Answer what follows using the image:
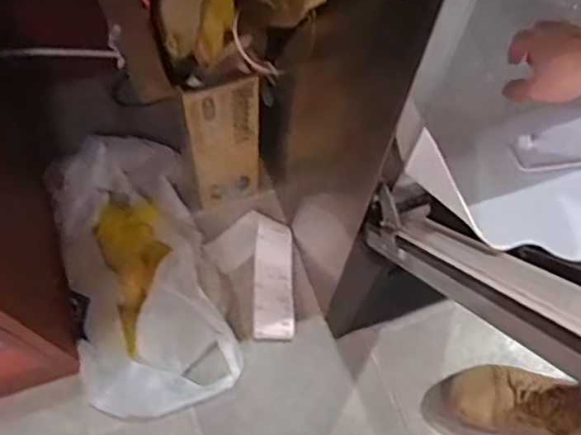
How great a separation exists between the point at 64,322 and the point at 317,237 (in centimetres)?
40.2

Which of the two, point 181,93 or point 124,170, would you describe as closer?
point 181,93

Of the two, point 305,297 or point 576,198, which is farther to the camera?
point 305,297

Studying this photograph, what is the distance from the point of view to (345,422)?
0.891 metres

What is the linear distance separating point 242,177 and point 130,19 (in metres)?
0.300

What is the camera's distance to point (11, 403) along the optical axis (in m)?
0.864

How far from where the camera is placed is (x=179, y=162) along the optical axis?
0.989 m

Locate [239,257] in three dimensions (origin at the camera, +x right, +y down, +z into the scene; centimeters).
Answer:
(-7.9, 6.3, 95.7)

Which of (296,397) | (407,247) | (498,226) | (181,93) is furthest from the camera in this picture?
(296,397)

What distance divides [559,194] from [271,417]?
0.581 m

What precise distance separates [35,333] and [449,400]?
1.898ft

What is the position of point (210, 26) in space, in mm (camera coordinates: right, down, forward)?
(-76, -183, 592)

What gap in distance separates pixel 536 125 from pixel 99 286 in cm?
62.7

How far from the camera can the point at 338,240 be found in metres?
1.010

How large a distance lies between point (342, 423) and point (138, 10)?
2.049 feet

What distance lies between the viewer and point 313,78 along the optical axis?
896 mm

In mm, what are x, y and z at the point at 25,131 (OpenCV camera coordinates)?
(-409, -133, 960)

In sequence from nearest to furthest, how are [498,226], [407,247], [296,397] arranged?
[498,226], [407,247], [296,397]

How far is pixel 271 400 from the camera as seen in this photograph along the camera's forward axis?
0.905 metres

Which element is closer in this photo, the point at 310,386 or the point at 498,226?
the point at 498,226

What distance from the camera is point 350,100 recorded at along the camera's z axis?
93.9 centimetres

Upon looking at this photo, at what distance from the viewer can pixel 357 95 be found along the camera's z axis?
932 millimetres

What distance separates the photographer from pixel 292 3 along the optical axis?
18.06 inches
